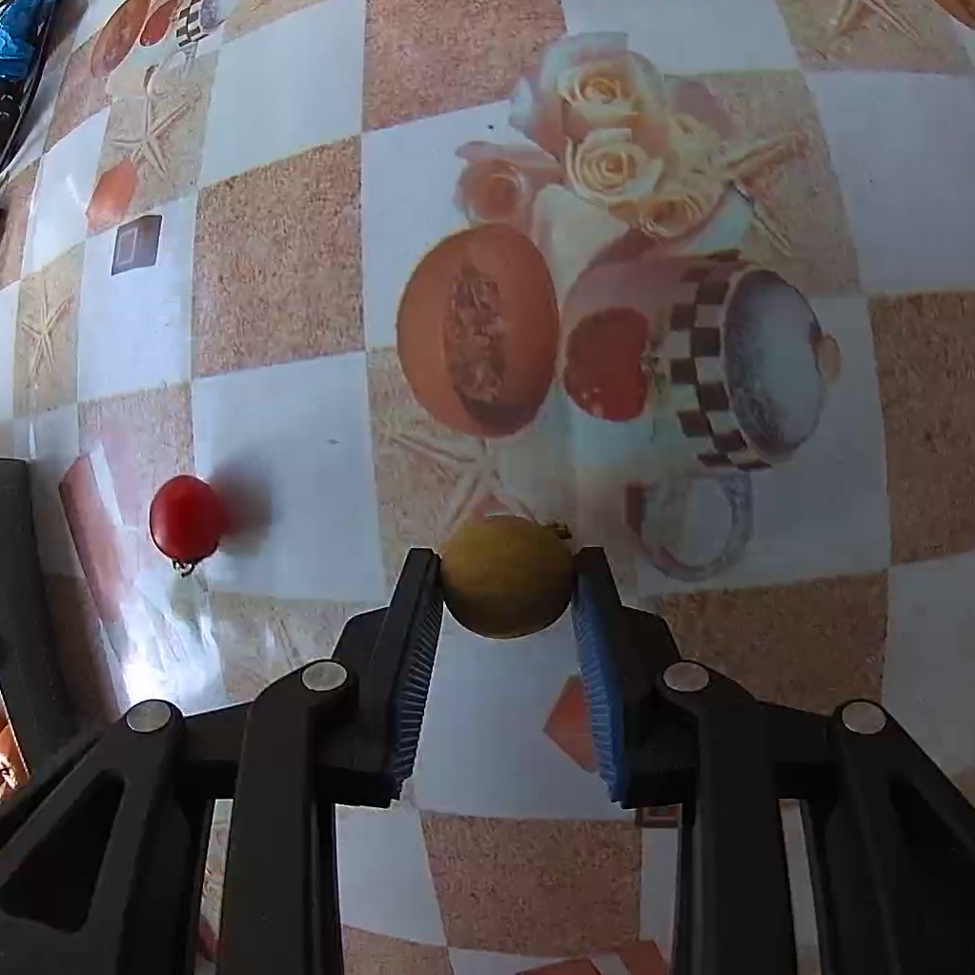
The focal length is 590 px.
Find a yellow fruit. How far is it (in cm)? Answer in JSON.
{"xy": [508, 588], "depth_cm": 10.6}
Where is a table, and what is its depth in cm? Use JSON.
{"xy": [282, 259], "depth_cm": 15.6}
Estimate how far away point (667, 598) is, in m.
0.129
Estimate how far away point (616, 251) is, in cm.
13.5
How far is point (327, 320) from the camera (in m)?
0.152
